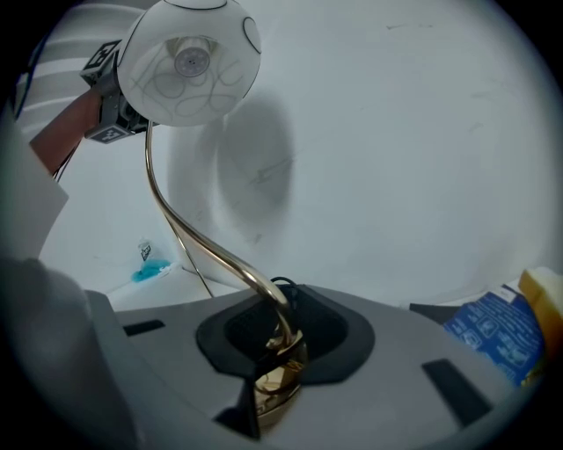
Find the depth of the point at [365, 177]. 108mm
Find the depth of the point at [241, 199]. 187mm
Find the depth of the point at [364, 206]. 114mm
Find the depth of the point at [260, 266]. 197mm
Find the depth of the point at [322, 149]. 120mm
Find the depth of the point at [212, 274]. 292mm
